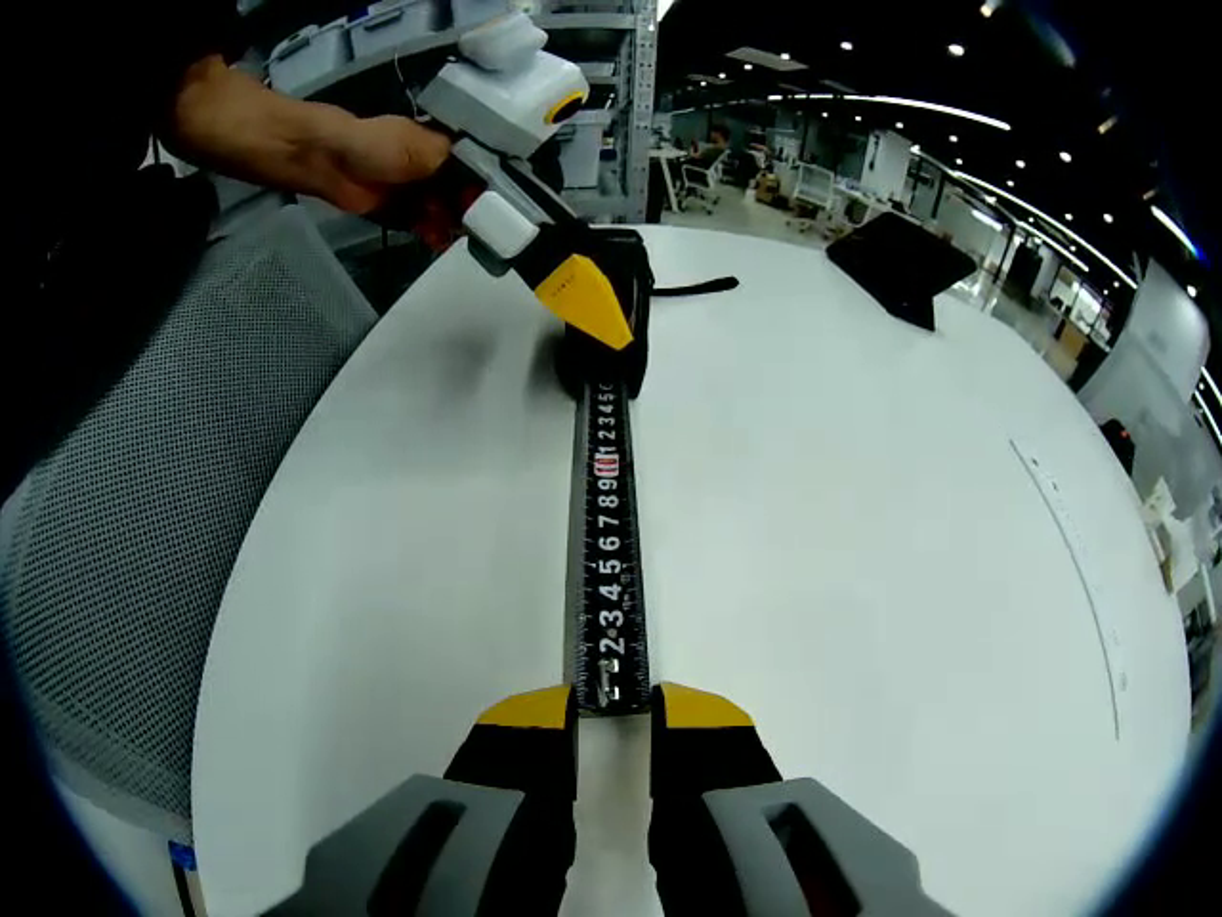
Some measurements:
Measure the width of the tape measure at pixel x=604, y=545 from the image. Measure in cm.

2.4 cm

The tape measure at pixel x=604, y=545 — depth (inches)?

5.7 in

